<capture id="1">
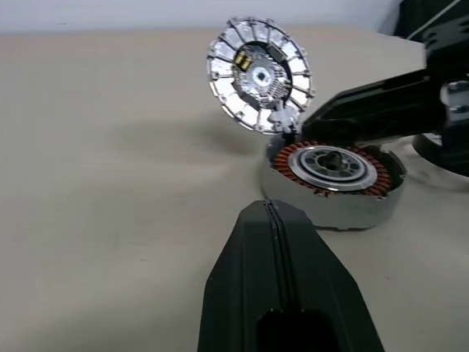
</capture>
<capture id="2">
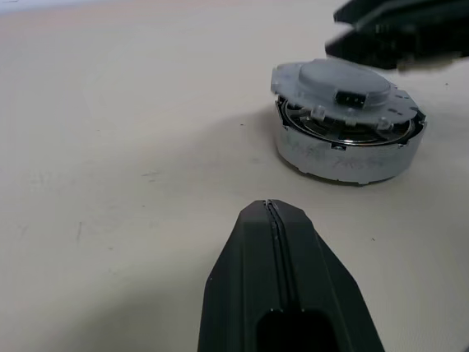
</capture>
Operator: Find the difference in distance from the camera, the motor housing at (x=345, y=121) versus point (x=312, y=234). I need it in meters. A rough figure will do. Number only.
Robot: 0.11
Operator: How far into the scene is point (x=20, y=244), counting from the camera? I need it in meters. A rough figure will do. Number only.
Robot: 0.16
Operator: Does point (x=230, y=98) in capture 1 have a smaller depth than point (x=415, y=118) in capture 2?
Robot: No.
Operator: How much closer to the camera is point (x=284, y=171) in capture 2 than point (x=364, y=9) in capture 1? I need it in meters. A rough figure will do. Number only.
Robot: 0.74
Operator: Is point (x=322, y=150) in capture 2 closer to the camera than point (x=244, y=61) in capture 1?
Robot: Yes.
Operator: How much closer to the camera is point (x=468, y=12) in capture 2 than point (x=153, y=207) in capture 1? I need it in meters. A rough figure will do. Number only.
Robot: 0.08
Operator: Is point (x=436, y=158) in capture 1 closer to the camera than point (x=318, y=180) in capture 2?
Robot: No.
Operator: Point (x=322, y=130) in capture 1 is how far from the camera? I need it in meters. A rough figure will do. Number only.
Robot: 0.21
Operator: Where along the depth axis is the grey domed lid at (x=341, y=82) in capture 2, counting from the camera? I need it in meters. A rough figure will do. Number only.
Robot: 0.19
